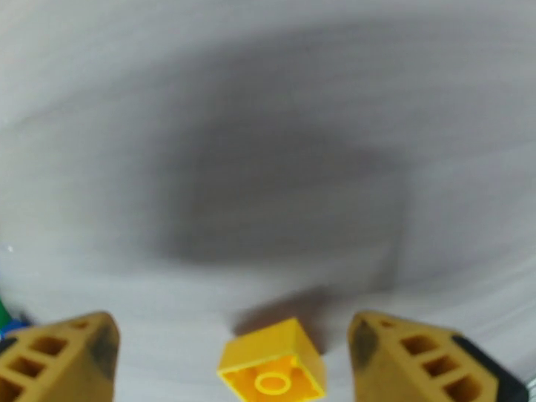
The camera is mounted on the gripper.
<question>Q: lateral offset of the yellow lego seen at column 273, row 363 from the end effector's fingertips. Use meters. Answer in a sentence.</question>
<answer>Compared with the fingertips, the yellow lego seen at column 273, row 363 sits off to the side by 0.011m to the right.</answer>
